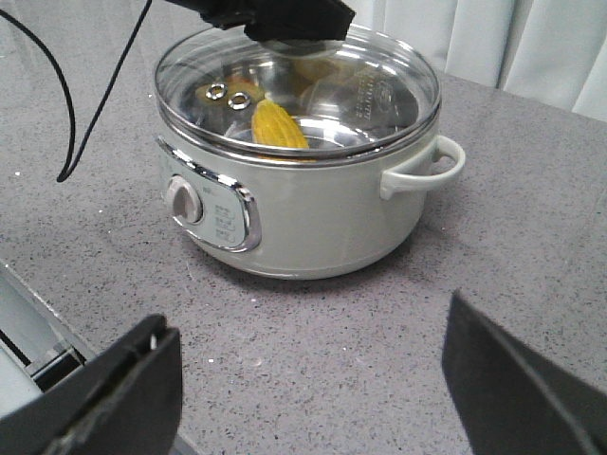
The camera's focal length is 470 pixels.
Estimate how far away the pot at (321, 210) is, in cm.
36.2
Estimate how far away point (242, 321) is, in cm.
38.1
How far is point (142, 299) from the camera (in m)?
0.398
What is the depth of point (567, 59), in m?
0.635
